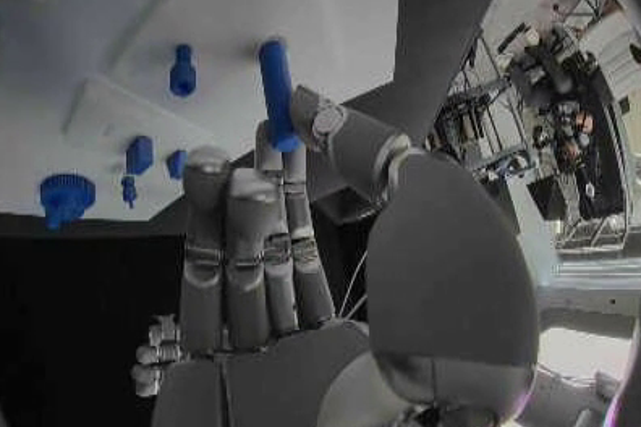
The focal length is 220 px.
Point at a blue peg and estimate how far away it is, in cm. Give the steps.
Position in the image: (277, 89)
Edge pixels: (270, 39), (287, 153)
Span in pixels = sqrt((287 - 270)^2 + (153 - 39)^2) = 115 px
Actual span ≈ 5.6 cm
Distance = focal length * actual span / span in pixels = 220 * 5.6 / 115 = 10.7 cm
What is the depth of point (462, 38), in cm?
17.0
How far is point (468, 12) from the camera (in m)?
0.139
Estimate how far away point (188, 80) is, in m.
0.084
